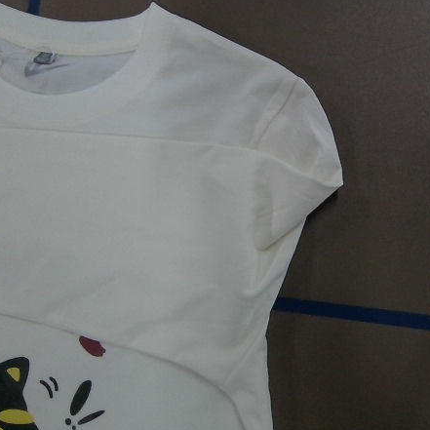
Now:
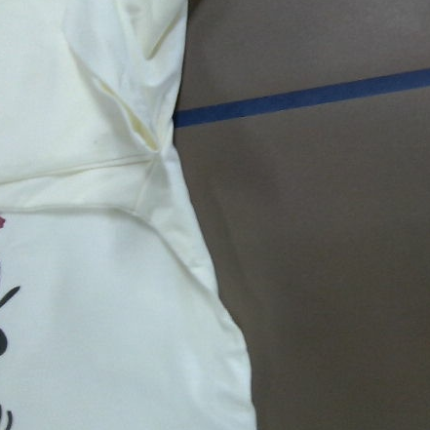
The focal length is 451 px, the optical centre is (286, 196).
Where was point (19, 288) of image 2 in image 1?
[103, 412]
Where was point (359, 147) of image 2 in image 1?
[419, 373]
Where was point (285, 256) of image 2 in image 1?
out of view
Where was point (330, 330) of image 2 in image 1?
out of view
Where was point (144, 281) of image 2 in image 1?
out of view
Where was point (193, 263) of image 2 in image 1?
out of view
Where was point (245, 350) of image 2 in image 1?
out of view
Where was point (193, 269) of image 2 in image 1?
out of view
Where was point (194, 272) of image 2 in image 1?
out of view
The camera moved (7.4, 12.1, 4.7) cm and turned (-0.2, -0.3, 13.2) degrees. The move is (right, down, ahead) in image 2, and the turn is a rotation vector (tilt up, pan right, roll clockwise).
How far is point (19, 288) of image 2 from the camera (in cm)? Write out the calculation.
Same point in image 1: (103, 412)
Lens distortion: small
Without the rotation = (103, 412) rotated by (0.2, 0.3, -13.2) degrees = (160, 445)
Disparity in y = 445 − 288 = 157 px
Pixels from centre = 445 − 196 = 249 px
Depth = (focal length × move down − pixels from centre × move ahead) / disparity = (451 × 12.1 − 249 × 4.7) / 157 = (5457.1 − 1170.3) / 157 = 4286.8 / 157 = 27.3 cm
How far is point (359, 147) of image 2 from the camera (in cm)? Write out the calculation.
Same point in image 1: (419, 373)
Lens distortion: small
Without the rotation = (419, 373) rotated by (0.2, 0.3, -13.2) degrees = (458, 336)
Disparity in y = 336 − 147 = 189 px
Pixels from centre = 336 − 196 = 140 px
Depth = (focal length × move down − pixels from centre × move ahead) / disparity = (451 × 12.1 − 140 × 4.7) / 189 = (5457.1 − 658) / 189 = 4799.1 / 189 = 25.4 cm
